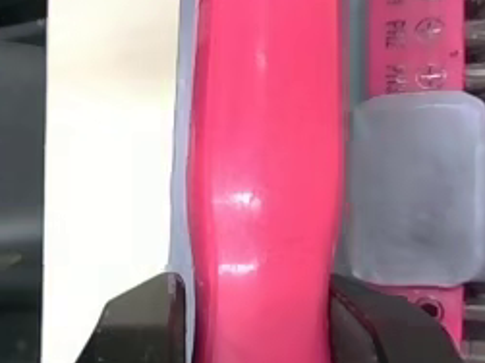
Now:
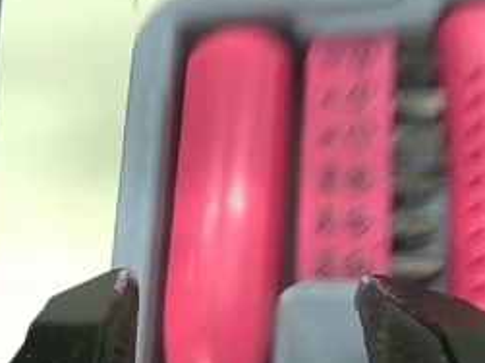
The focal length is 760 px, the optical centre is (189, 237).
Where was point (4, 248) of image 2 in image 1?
[68, 104]
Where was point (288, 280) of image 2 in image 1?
[359, 98]
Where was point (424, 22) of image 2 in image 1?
out of view
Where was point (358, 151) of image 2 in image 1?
out of view
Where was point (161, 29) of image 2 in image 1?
out of view
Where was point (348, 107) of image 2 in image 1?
out of view
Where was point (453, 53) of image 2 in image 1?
out of view
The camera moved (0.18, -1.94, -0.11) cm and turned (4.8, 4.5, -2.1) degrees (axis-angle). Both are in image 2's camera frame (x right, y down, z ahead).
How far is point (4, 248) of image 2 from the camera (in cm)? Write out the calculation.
In image 1: (68, 104)
Lens distortion: small
Without the rotation = (68, 104) rotated by (-4.8, -4.5, 2.1) degrees = (11, 162)
Parallax in y = 162 − 248 = -86 px
Pixels from centre = 162 − 237 = -75 px
Depth = (focal length × move down − pixels from centre × move ahead) / parallax = (760 × (-1.94) − (-75) × (-0.11)) / (-86) = (-1474.4 − 8.25) / (-86) = -1482.65 / (-86) = 17.2 cm
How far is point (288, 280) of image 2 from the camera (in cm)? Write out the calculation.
In image 1: (359, 98)
Lens distortion: small
Without the rotation = (359, 98) rotated by (-4.8, -4.5, 2.1) degrees = (299, 170)
Parallax in y = 170 − 280 = -110 px
Pixels from centre = 170 − 237 = -67 px
Depth = (focal length × move down − pixels from centre × move ahead) / parallax = (760 × (-1.94) − (-67) × (-0.11)) / (-110) = (-1474.4 − 7.37) / (-110) = -1481.77 / (-110) = 13.5 cm
